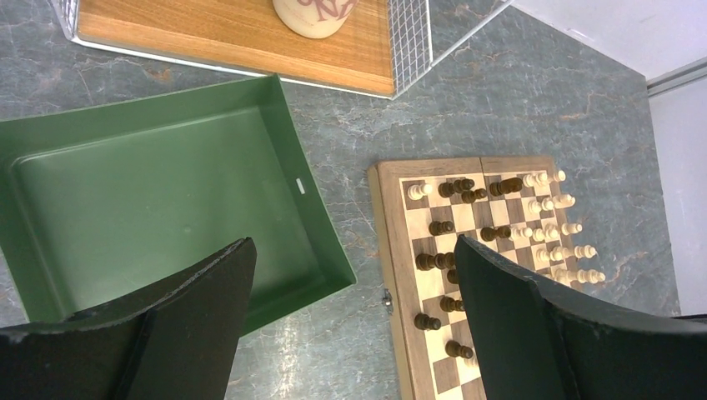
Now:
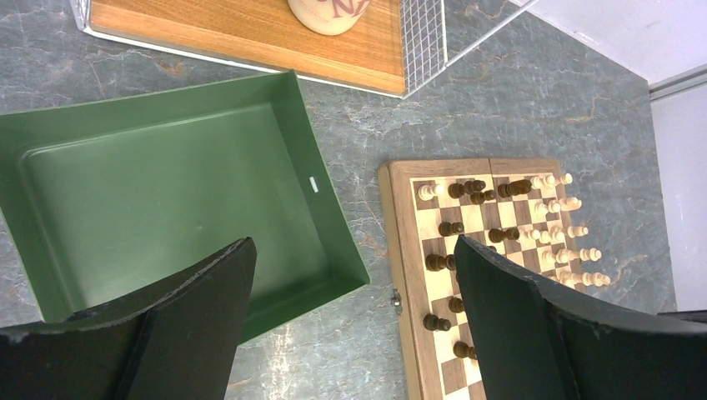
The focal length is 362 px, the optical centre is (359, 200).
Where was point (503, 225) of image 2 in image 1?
[496, 223]
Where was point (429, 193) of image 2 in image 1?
[418, 193]
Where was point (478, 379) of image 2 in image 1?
[473, 378]
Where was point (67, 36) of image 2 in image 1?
[55, 46]
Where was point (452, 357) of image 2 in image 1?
[444, 356]
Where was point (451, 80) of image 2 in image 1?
[441, 80]
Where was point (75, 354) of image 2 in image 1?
on the gripper
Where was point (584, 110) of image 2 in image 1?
[580, 107]
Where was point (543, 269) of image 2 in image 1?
[537, 267]
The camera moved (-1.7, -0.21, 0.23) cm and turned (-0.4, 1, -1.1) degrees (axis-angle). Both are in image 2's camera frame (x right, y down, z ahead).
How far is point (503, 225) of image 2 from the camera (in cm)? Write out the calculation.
Match in image 1: (496, 223)
Lens distortion: small
With the camera's turn undone = (496, 223) rotated by (0.4, -1, 1.1) degrees = (488, 223)
Disparity in x = 488 − 503 = -15 px
Pixels from centre = 488 − 359 = 129 px
Depth = (focal length × move right − pixels from centre × move ahead) / disparity = (362 × (-1.7) − 129 × 0.23) / (-15) = (-615.4 − 29.67) / (-15) = -645.07 / (-15) = 43.0 cm
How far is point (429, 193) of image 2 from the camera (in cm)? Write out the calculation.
Match in image 1: (418, 193)
Lens distortion: small
With the camera's turn undone = (418, 193) rotated by (0.4, -1, 1.1) degrees = (412, 192)
Disparity in x = 412 − 429 = -17 px
Pixels from centre = 412 − 359 = 53 px
Depth = (focal length × move right − pixels from centre × move ahead) / disparity = (362 × (-1.7) − 53 × 0.23) / (-17) = (-615.4 − 12.19) / (-17) = -627.59 / (-17) = 36.9 cm
